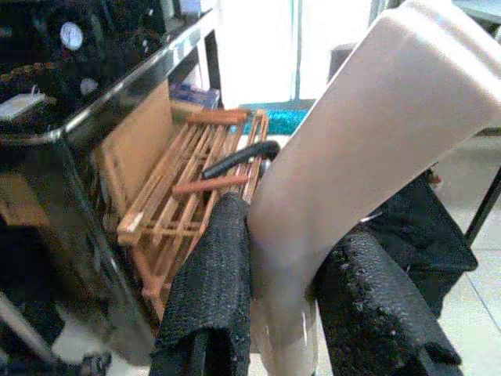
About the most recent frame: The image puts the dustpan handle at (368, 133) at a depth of 2.3 in.
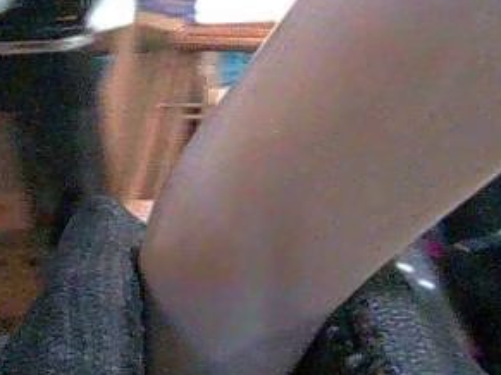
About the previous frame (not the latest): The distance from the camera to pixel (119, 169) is 24.5 in.
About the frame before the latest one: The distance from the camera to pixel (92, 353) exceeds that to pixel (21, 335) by 4.2 in.
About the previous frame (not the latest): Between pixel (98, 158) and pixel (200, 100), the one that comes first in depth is pixel (98, 158).
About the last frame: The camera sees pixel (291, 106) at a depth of 2.4 in.
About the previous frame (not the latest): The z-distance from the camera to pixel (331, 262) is 2.8 in.
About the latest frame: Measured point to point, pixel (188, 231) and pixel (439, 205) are 0.9 in apart.
